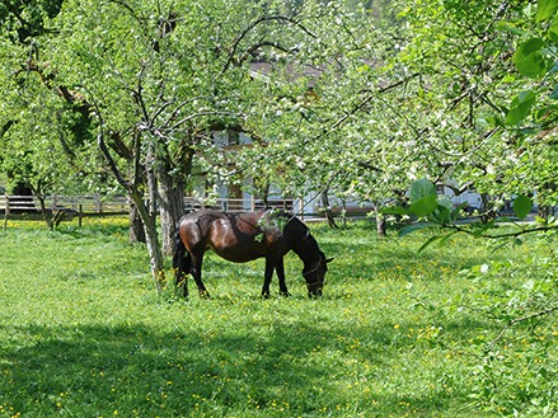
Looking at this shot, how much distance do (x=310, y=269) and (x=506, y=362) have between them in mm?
10489

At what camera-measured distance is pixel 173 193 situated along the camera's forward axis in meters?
19.9

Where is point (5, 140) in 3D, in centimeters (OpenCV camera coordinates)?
(-1028, -257, 2555)

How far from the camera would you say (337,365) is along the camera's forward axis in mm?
9828

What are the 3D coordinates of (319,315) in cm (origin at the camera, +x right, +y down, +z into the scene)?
(72, 195, 1315)

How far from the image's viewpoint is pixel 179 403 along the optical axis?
307 inches

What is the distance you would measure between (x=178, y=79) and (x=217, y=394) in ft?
33.3

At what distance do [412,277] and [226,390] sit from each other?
10.3 m

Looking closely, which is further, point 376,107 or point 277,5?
point 277,5

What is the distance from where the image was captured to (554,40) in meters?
1.89

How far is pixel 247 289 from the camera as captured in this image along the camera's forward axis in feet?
53.4

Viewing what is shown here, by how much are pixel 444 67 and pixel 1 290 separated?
12.1m

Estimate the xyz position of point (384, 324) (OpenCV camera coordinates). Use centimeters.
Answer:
(180, 200, 1259)

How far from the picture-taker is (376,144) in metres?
6.76

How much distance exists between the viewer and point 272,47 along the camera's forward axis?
62.6ft

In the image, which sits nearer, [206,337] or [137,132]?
[206,337]

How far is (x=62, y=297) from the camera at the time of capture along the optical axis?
48.9 ft

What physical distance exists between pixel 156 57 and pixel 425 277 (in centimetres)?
852

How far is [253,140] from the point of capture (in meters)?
16.5

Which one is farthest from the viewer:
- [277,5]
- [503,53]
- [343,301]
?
[277,5]

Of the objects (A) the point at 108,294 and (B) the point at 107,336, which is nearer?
(B) the point at 107,336

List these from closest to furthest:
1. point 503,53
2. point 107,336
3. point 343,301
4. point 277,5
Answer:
point 503,53 → point 107,336 → point 343,301 → point 277,5

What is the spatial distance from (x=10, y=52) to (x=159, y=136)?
5.46m
